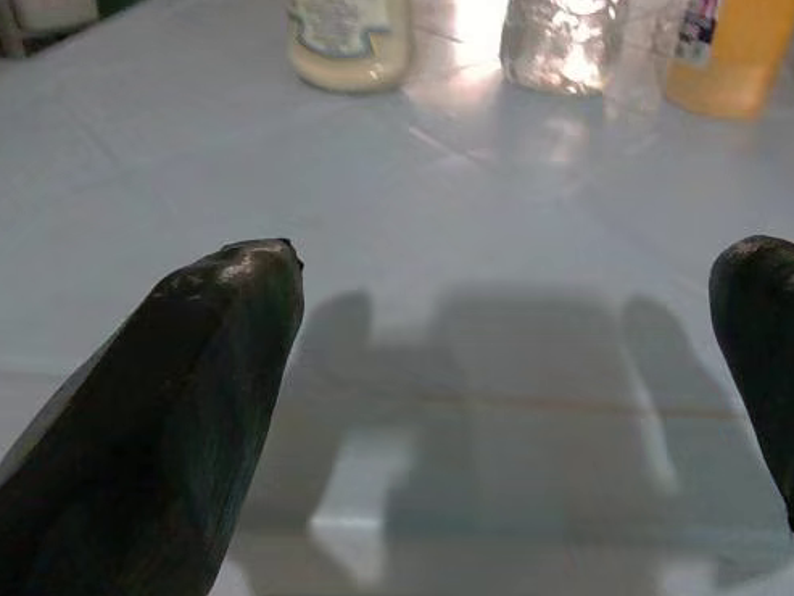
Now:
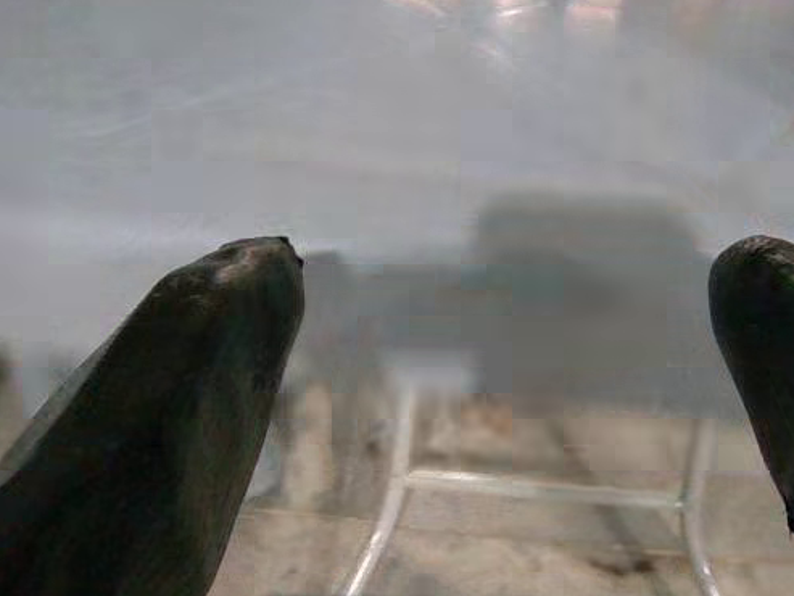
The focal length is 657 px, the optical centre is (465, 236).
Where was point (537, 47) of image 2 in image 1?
[604, 217]
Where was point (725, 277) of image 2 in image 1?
on the gripper
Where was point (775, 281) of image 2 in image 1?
on the gripper
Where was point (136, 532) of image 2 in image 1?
on the gripper
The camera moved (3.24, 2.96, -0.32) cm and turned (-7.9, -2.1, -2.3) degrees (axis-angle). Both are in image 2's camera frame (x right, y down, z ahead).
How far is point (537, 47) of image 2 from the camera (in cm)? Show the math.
In image 1: (604, 217)
Lens distortion: small
Corrected for the turn = (604, 217) rotated by (7.9, 2.1, 2.3) degrees = (634, 131)
Shift in x = 634 - 537 = 97 px
Pixels from centre = 634 - 465 = 169 px
Depth = (focal length * move right - pixels from centre * move ahead) / shift = (657 * 3.24 - 169 * (-0.32)) / 97 = (2128.68 - (-54.08)) / 97 = 2182.76 / 97 = 22.5 cm
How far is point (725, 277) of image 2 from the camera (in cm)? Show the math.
In image 1: it moves with the camera, so can't triangulate
Depth by eye ≈ 10.0 cm
